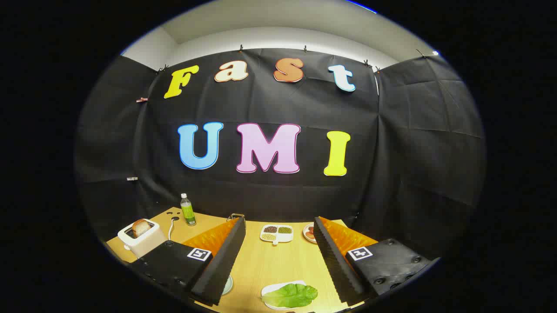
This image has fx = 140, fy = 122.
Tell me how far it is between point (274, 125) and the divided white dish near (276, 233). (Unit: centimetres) 65.4 centimetres
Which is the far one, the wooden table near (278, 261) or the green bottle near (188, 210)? the green bottle
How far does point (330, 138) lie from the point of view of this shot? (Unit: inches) 31.7 inches
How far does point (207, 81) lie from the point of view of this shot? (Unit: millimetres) 744 millimetres
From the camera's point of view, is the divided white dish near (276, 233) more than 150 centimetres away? no
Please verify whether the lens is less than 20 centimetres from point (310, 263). no
